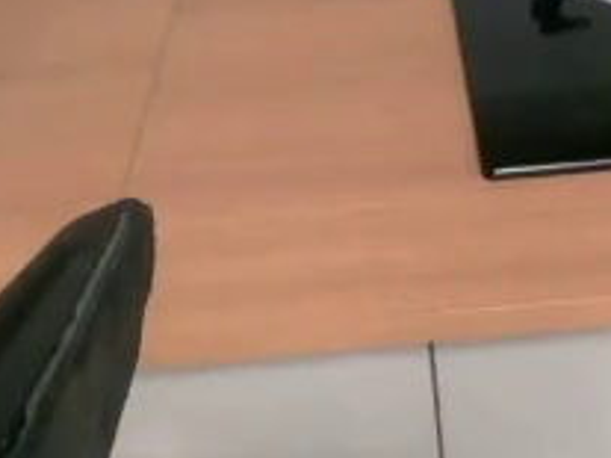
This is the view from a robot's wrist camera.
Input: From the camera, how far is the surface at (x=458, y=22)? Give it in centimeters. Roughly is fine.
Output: 61 centimeters
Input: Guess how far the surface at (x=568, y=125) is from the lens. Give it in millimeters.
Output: 523 millimeters
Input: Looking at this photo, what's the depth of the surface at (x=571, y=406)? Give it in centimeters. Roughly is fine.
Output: 49 centimeters
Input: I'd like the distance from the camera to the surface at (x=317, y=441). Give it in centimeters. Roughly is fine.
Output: 52 centimeters
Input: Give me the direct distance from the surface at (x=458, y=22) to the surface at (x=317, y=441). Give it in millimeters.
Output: 280 millimeters
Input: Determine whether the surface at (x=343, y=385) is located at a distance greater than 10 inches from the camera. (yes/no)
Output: Yes
